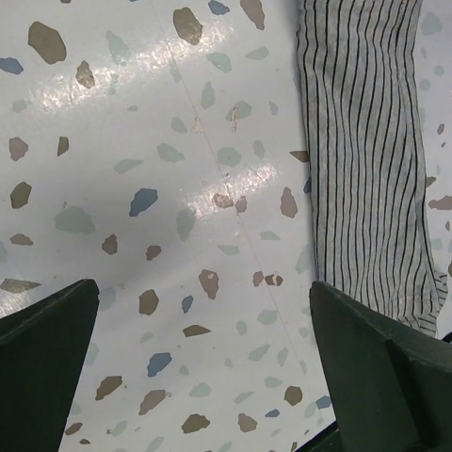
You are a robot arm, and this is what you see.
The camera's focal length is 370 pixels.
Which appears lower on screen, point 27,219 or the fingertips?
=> the fingertips
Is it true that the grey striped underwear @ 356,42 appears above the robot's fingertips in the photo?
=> yes
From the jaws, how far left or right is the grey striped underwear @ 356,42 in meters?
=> right 0.094 metres
